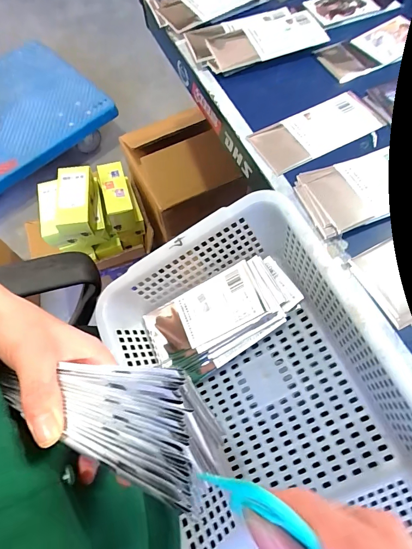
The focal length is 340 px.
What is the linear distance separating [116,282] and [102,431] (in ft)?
0.760

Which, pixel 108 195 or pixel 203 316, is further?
pixel 108 195

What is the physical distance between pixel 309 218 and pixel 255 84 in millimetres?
216

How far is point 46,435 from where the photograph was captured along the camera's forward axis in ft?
0.639

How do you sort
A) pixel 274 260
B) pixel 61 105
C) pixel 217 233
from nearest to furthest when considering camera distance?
pixel 217 233 < pixel 274 260 < pixel 61 105

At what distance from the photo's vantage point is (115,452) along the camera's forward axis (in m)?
0.193

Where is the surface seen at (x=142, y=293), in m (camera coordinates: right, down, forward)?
(-0.081, 0.025, 0.434)

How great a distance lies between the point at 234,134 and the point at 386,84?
0.209 metres

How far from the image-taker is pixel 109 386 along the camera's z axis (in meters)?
0.202

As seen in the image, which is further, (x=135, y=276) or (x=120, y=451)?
(x=135, y=276)

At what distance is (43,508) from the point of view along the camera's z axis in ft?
0.606

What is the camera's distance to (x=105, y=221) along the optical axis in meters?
0.879

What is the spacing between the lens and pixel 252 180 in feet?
1.409

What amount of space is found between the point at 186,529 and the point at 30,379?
9.19 inches

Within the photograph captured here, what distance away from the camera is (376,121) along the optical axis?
411 mm

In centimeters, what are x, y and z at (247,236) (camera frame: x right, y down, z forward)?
(5.0, -4.7, 41.6)

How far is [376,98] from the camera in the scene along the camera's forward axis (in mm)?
436

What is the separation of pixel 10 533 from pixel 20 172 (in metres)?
1.278

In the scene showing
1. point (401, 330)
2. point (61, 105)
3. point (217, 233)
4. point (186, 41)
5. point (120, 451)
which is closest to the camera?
point (120, 451)

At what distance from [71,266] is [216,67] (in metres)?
0.335

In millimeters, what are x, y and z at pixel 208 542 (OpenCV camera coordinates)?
(3, 265, 336)

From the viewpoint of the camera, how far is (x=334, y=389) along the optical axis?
0.387 m

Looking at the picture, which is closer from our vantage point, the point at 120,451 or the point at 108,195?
the point at 120,451
